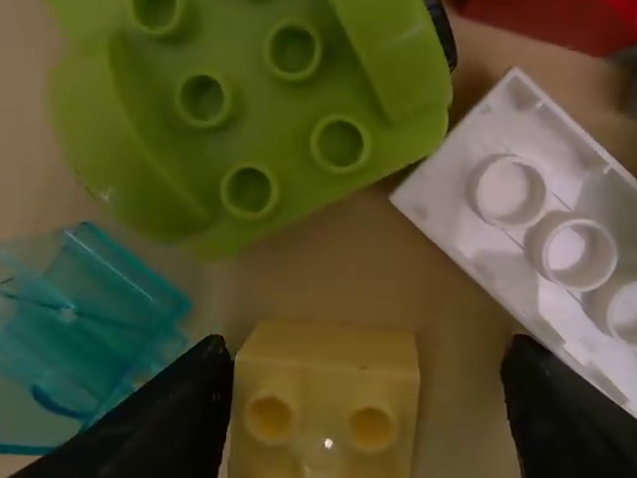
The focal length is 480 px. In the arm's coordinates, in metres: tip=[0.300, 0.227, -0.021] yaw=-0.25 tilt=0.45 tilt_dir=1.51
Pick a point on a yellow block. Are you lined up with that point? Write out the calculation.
Yellow block: at (323, 393)
Where the gripper would land: (365, 362)
Gap right in the picture: about -0.006 m
Gap up in the picture: about -0.001 m
Picture right, in the arm's axes = (cos(yaw), sin(yaw)) = (cos(-0.25), sin(-0.25)) = (0.969, -0.247)
Picture up, in the arm's axes = (-sin(yaw), cos(yaw)) = (0.247, 0.969)
Move = gap right * picture right + gap up * picture up = -0.006 * (0.969, -0.247) + (-0.001) * (0.247, 0.969) = (-0.006, 0.001) m
Goal = tip + move = (0.300, 0.227) + (-0.006, 0.001) = (0.294, 0.228) m
Length of the move = sqrt((-0.006)^2 + 0.001^2) = 0.006 m
Lined up (within 0.02 m)? 0.006 < 0.02, so yes
